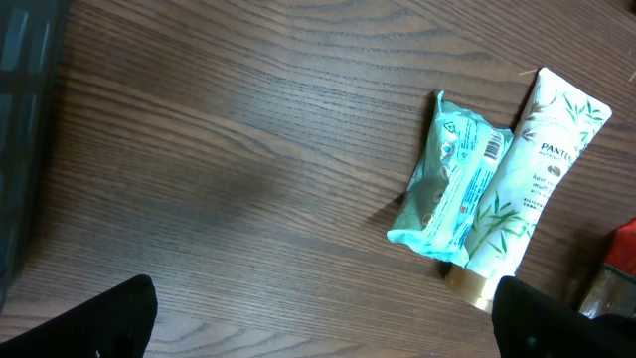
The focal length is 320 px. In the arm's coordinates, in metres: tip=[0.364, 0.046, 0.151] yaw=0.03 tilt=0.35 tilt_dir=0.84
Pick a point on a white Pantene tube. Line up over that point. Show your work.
White Pantene tube: at (563, 117)
Going straight down, the gripper lands at: (268, 182)
Error right in the image: about 0.252 m
Error up in the image: about 0.050 m
Image right, in the arm's axes = (cos(yaw), sin(yaw)) = (cos(0.03), sin(0.03)) = (1.000, 0.030)
Image up, in the arm's axes = (-sin(yaw), cos(yaw)) = (-0.030, 1.000)
Move = error right * image right + error up * image up = 0.252 * (1.000, 0.030) + 0.050 * (-0.030, 1.000) = (0.251, 0.058) m
New position = tip + move = (0.364, 0.046) + (0.251, 0.058) = (0.615, 0.104) m
Distance to move = sqrt(0.251^2 + 0.058^2) = 0.258 m
Lined up already (within 0.02 m)? 0.258 >= 0.02, so no
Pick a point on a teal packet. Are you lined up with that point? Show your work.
Teal packet: at (467, 145)
Going straight down, the gripper lands at: (268, 182)
Error right in the image: about 0.149 m
Error up in the image: about 0.029 m
Image right, in the arm's axes = (cos(yaw), sin(yaw)) = (cos(0.03), sin(0.03)) = (1.000, 0.030)
Image up, in the arm's axes = (-sin(yaw), cos(yaw)) = (-0.030, 1.000)
Move = error right * image right + error up * image up = 0.149 * (1.000, 0.030) + 0.029 * (-0.030, 1.000) = (0.148, 0.033) m
New position = tip + move = (0.364, 0.046) + (0.148, 0.033) = (0.512, 0.079) m
Distance to move = sqrt(0.148^2 + 0.033^2) = 0.152 m
Lined up (within 0.02 m)? 0.152 >= 0.02, so no
